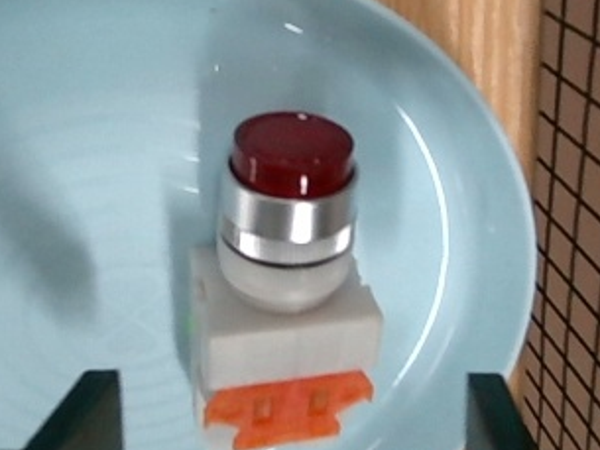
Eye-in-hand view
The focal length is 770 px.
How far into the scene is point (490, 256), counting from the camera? 181 mm.
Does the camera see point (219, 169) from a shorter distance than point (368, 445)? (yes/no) Yes.
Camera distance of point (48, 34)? 130 mm.
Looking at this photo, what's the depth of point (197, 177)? 156 mm.
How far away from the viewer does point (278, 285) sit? 147 mm.
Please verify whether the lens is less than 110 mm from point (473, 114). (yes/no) No.
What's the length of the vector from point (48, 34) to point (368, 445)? 141 mm.
